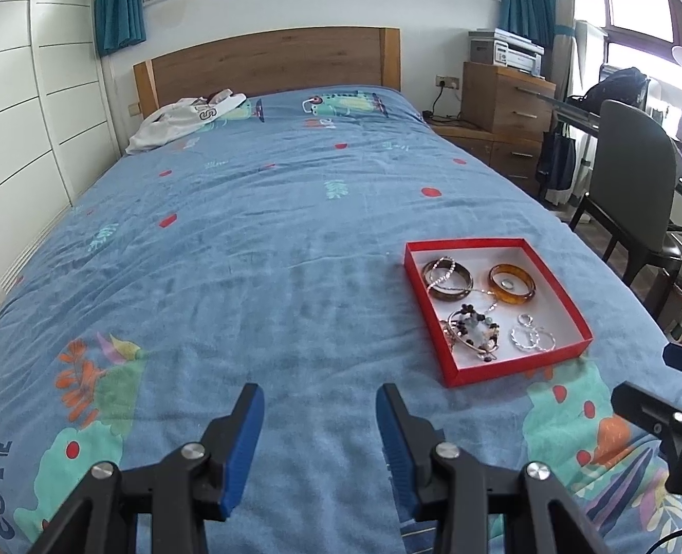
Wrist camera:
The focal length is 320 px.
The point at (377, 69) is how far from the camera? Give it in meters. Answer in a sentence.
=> From the viewpoint of this photo, the point at (377, 69) is 1.577 meters away.
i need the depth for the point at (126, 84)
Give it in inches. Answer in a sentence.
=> Looking through the camera, the point at (126, 84) is about 54.3 inches away.
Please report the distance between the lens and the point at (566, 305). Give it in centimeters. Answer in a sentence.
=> The depth of the point at (566, 305) is 34.5 centimeters.
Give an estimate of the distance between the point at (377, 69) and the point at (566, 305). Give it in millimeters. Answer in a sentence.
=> The direct distance between the point at (377, 69) and the point at (566, 305) works out to 1772 millimeters.
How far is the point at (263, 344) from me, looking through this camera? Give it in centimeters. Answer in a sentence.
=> The distance between the lens and the point at (263, 344) is 34.0 centimeters.
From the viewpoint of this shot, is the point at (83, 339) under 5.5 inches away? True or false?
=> false
